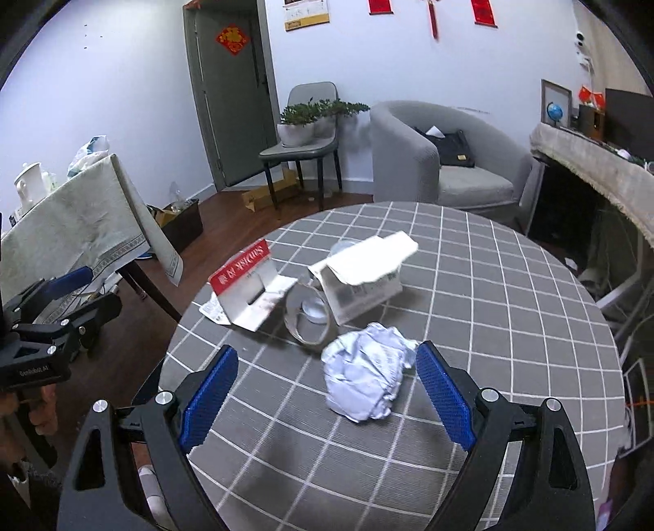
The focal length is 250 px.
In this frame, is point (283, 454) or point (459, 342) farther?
point (459, 342)

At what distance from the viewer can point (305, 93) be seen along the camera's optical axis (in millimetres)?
1314

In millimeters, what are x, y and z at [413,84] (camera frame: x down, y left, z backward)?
(-1131, -513, -1104)

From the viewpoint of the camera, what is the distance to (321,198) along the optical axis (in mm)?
1348

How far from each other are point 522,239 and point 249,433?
40.0cm

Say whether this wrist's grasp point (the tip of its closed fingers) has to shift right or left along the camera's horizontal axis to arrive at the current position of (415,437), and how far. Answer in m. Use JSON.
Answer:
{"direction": "right", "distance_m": 0.057}

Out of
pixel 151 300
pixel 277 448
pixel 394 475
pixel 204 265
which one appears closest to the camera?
pixel 394 475

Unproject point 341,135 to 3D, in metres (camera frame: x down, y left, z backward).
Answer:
(-0.940, -0.104, -1.505)

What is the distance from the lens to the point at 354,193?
5.670 feet

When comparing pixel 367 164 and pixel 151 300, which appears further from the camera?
pixel 367 164

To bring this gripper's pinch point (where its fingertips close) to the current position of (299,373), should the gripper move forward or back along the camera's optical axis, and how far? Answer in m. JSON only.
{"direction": "forward", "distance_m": 0.050}

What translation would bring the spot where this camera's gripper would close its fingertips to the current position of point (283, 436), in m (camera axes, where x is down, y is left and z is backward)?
(0.071, 0.030, -0.012)

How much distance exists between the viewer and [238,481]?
0.114 metres

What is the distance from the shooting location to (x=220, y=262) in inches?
49.36

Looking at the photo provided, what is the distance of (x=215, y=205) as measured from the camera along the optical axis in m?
1.945

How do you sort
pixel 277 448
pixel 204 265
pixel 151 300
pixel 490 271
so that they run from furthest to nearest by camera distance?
1. pixel 204 265
2. pixel 151 300
3. pixel 490 271
4. pixel 277 448

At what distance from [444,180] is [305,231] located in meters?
0.802

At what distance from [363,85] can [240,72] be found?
4.912 ft

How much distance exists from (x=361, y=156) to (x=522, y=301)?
1.585m

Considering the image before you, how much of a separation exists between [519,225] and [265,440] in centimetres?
172.4

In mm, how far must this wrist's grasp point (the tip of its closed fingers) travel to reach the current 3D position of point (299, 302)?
90

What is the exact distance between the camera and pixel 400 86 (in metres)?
1.139

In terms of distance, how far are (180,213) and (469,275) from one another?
1566 mm

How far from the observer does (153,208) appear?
1.313 metres

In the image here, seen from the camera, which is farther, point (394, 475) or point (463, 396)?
point (394, 475)

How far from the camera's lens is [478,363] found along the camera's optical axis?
0.533 feet

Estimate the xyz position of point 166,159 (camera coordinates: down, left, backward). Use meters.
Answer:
(-0.958, 1.322, -1.611)
